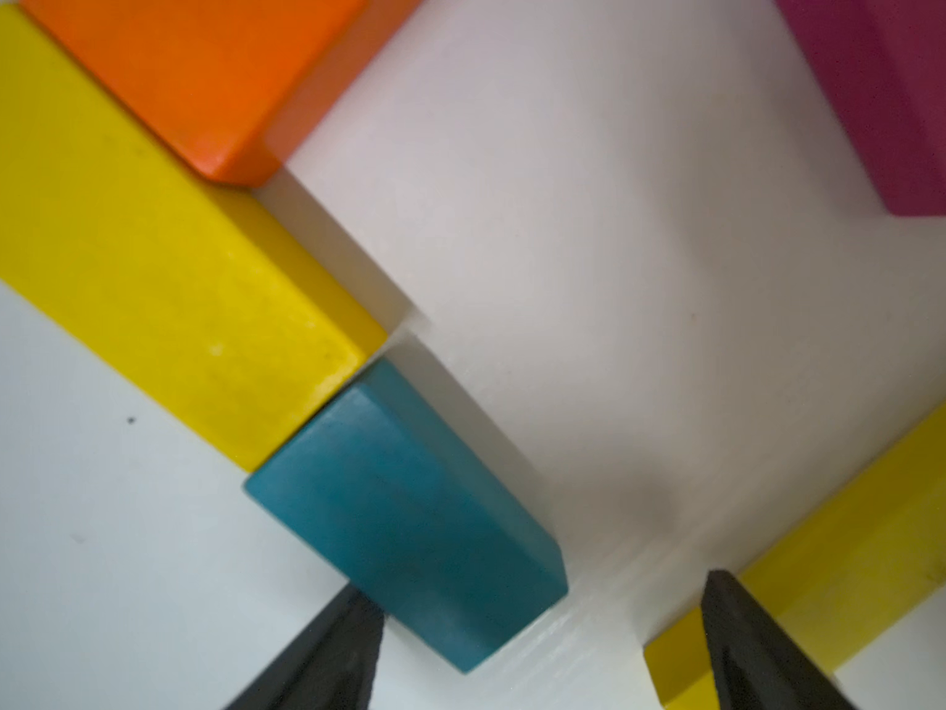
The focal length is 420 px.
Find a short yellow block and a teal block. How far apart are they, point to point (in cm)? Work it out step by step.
Short yellow block: pixel (147, 255), depth ~ 6.2 cm
Teal block: pixel (403, 512), depth ~ 7.8 cm
Offset in the image plane ~ 5.3 cm
Depth offset = 7.8 - 6.2 = 1.6 cm
Distance = sqrt(offset in the image plane**2 + depth offset**2) = sqrt(5.3**2 + 1.6**2) = 5.5 cm
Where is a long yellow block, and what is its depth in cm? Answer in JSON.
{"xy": [903, 512], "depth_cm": 9.7}
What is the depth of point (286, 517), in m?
0.074
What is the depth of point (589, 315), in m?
0.086
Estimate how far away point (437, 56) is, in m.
0.070
